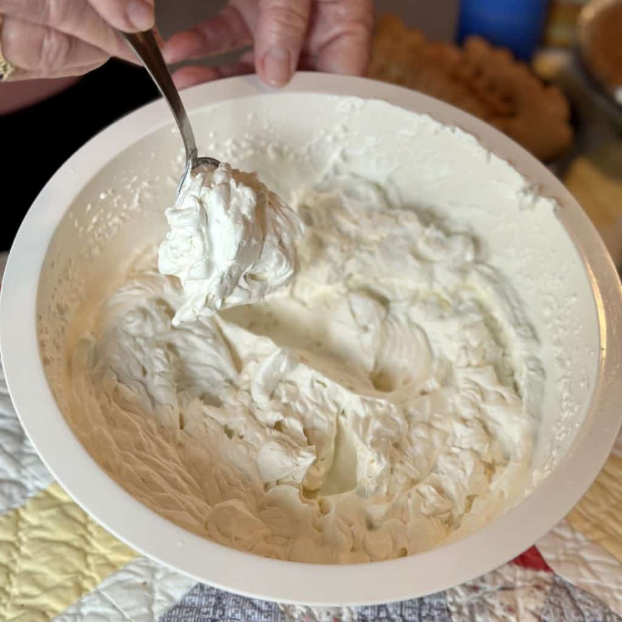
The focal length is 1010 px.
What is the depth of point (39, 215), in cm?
39.4
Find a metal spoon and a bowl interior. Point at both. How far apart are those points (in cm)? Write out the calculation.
Metal spoon: pixel (170, 96), depth ≈ 38.7 cm
Bowl interior: pixel (285, 167), depth ≈ 46.4 cm
Difference across the image ≈ 4.5 cm
Depth difference = 46.4 - 38.7 = 7.7 cm
Straight-line distance = √(difference across the image² + depth difference²) = √(4.5² + 7.7²) = 8.9 cm
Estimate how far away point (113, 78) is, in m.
0.515
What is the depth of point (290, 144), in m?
0.456
